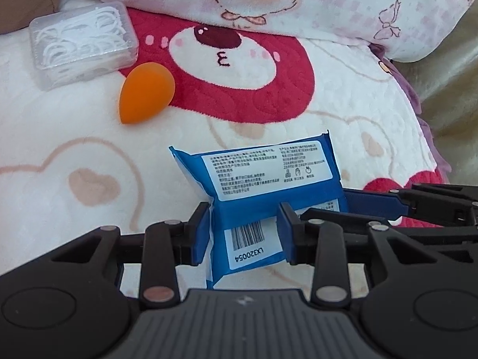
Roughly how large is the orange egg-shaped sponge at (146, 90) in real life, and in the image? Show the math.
Actual span ≈ 4.3 cm
Edge pixels: (146, 62), (146, 119)
Span in the image = 119 − 62 = 57 px
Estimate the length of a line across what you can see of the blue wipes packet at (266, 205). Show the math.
Actual span ≈ 6.7 cm
Edge pixels: (251, 147), (282, 260)
Span in the image = √((282 − 251)² + (260 − 147)²) = 117 px
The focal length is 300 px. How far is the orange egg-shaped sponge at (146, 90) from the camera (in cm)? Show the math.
Depth = focal length × actual span ÷ span in the image = 300 × 4.3 ÷ 57 = 22.6 cm
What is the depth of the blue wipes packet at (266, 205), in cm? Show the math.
Depth = focal length × actual span ÷ span in the image = 300 × 6.7 ÷ 117 = 17.2 cm
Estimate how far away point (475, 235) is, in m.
0.108
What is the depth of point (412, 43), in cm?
42.1
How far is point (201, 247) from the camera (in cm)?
11.4
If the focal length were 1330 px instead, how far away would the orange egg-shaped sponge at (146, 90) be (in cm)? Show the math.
Depth = focal length × actual span ÷ span in the image = 1330 × 4.3 ÷ 57 = 100.3 cm
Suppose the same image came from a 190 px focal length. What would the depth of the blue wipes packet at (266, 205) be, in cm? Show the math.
Depth = focal length × actual span ÷ span in the image = 190 × 6.7 ÷ 117 = 10.9 cm
